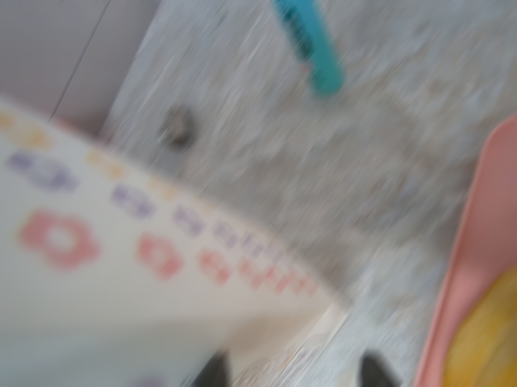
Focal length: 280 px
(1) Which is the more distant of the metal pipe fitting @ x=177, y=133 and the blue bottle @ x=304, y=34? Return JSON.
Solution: {"answer": "metal pipe fitting"}
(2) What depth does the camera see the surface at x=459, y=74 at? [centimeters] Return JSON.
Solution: {"answer_cm": 22.9}
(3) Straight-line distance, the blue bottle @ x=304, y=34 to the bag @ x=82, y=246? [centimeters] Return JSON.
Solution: {"answer_cm": 22.4}
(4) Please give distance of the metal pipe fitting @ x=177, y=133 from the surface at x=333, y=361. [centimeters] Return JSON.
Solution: {"answer_cm": 29.7}
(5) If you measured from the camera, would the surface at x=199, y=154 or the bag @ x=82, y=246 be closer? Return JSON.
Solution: {"answer": "bag @ x=82, y=246"}
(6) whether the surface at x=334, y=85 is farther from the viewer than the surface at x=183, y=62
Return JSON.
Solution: {"answer": false}
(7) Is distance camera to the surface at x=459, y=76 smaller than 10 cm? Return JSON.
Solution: {"answer": false}
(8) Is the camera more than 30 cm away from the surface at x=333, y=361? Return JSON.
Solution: {"answer": false}
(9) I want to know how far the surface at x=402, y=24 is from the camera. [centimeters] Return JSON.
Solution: {"answer_cm": 27.3}
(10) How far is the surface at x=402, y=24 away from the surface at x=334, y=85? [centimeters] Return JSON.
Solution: {"answer_cm": 8.7}
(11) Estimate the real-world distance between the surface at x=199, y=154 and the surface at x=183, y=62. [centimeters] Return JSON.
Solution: {"answer_cm": 15.9}
